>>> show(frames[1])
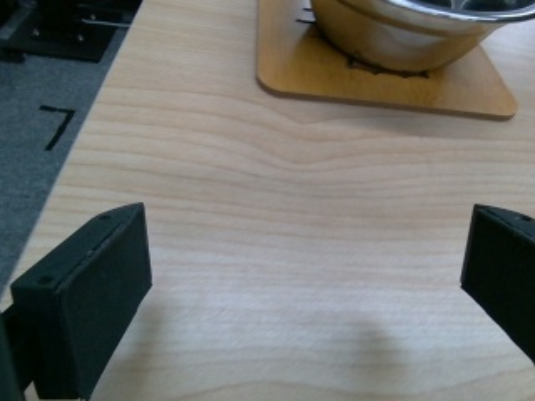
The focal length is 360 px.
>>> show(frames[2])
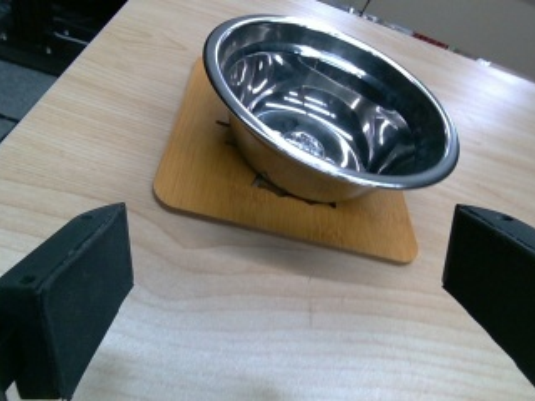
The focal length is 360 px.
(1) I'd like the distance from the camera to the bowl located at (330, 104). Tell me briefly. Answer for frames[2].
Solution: 23.8 cm or so.
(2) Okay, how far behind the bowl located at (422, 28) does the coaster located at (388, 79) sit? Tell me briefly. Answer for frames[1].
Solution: About 3.6 cm.
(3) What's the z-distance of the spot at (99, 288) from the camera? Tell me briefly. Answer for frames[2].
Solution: It's 7.4 cm away.
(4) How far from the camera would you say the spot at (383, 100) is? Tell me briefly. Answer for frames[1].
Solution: Looks like 17.8 cm.
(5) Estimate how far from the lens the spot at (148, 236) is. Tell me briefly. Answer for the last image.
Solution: That's 15.2 cm.
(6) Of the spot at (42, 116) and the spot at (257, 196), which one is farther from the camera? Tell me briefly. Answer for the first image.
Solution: Farther: the spot at (42, 116)
